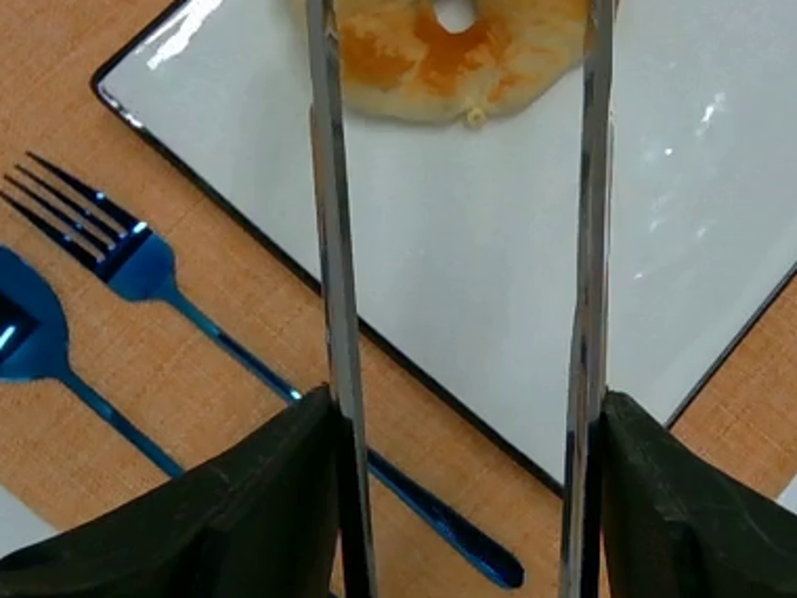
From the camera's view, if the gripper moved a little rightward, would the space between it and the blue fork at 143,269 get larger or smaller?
Larger
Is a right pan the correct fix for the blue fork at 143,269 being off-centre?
No
